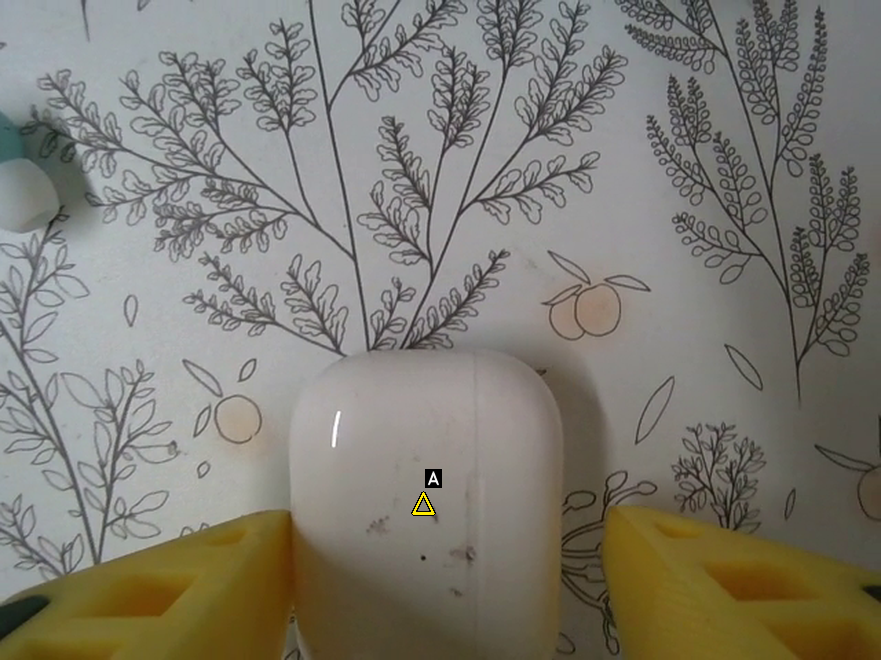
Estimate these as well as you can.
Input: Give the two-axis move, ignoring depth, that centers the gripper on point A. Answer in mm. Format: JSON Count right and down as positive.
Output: {"right_mm": -5, "down_mm": -12}
